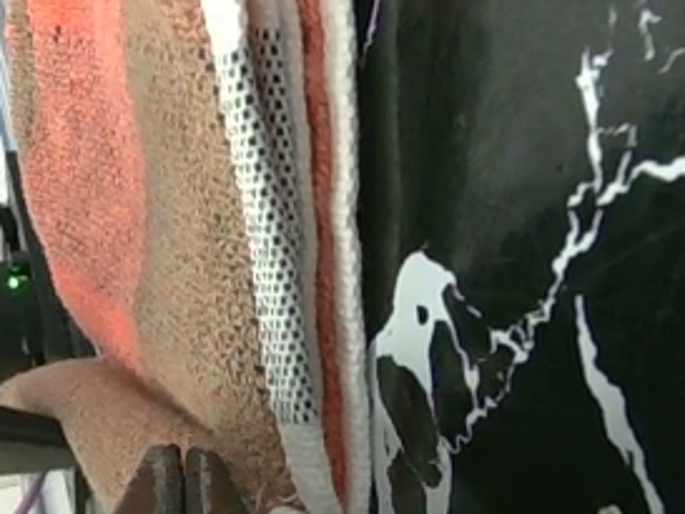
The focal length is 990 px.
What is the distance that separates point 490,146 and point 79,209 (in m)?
0.108

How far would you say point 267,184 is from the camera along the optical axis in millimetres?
116

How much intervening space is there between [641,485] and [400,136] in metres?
0.047

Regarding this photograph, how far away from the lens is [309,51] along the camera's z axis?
0.116 meters

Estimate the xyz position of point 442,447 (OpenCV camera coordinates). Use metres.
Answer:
(0.011, 0.021, 0.109)

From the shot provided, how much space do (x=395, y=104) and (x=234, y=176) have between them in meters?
0.023

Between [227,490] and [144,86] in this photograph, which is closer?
[227,490]

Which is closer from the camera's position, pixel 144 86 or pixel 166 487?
pixel 166 487

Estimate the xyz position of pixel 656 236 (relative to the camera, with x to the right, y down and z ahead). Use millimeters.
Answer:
(22, -1, 75)

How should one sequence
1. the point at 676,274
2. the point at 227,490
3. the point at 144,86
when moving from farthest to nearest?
1. the point at 144,86
2. the point at 227,490
3. the point at 676,274

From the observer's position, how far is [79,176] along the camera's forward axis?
180 mm

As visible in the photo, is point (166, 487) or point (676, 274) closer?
point (676, 274)

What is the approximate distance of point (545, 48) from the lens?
0.085 metres

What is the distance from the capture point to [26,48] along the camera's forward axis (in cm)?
19.8

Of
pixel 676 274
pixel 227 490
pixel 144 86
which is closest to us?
pixel 676 274

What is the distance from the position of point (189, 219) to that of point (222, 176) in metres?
0.013

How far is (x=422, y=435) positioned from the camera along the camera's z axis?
0.373 ft

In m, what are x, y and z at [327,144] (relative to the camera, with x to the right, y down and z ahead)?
(-0.002, -0.013, 0.116)

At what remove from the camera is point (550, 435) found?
3.55 inches

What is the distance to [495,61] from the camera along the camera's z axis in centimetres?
9.2

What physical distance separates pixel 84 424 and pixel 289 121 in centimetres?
9.2

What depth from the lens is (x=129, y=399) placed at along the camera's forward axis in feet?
0.563

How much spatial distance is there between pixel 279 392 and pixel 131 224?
4.9cm
